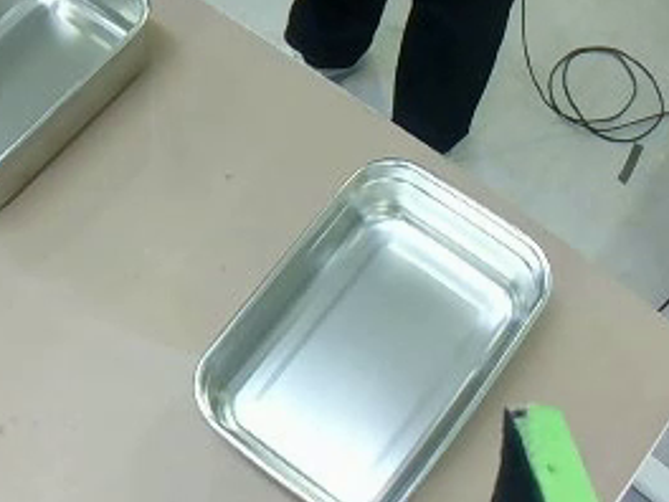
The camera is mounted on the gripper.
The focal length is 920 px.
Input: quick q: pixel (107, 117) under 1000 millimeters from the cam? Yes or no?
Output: Yes.
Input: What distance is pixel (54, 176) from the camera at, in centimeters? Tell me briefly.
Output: From the lens, pixel (54, 176) is about 56.5 centimeters away.
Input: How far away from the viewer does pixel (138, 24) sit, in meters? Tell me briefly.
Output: In this image, the depth of pixel (138, 24) is roughly 0.546 meters.
